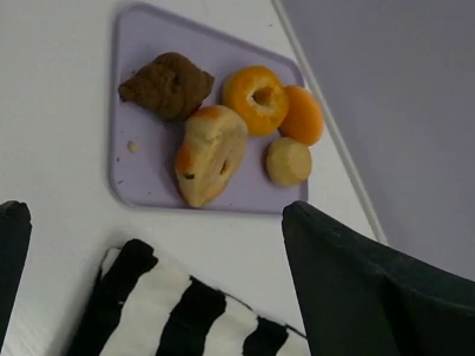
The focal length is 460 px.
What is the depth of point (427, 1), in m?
0.545
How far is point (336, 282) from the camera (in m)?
0.104
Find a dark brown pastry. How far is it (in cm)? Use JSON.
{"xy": [172, 87], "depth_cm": 46.7}
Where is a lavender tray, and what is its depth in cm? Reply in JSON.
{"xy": [143, 180], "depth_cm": 48.0}
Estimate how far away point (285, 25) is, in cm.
67.3
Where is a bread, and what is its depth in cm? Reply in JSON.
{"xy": [213, 146], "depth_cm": 45.4}
